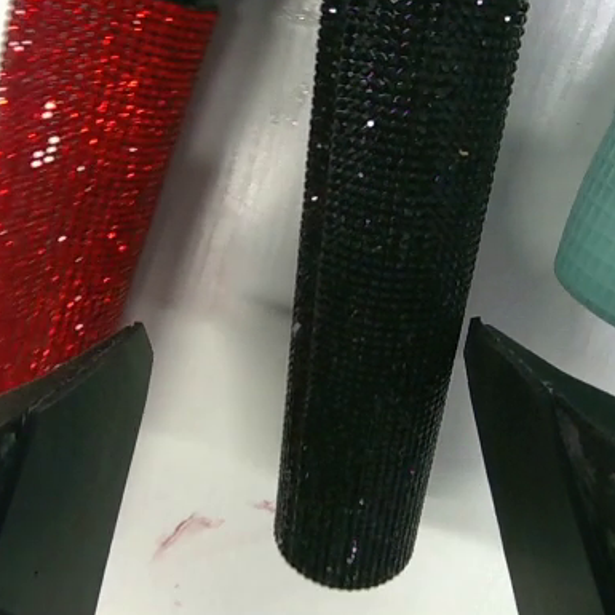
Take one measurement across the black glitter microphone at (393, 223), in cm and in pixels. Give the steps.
Actual size: about 3.6 cm
Edge pixels: (305, 214), (479, 233)
Size in pixels = sqrt((479 - 305)^2 + (233 - 214)^2) = 175 px
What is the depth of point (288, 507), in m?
0.157
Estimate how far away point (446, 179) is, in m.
0.116
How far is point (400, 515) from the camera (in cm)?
15.2
